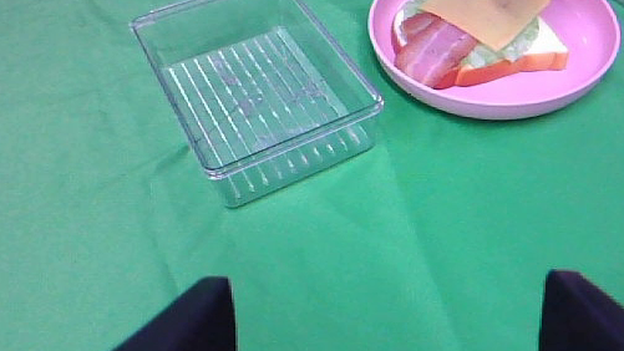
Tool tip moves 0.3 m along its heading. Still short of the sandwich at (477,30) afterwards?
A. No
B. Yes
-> B
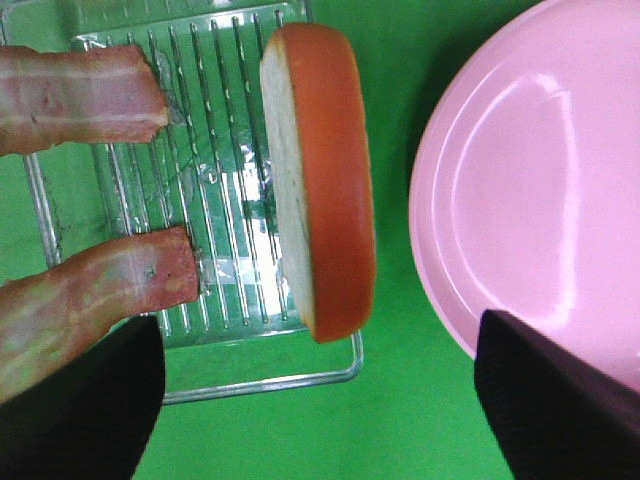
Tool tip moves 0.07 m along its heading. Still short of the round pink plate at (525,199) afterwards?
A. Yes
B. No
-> A
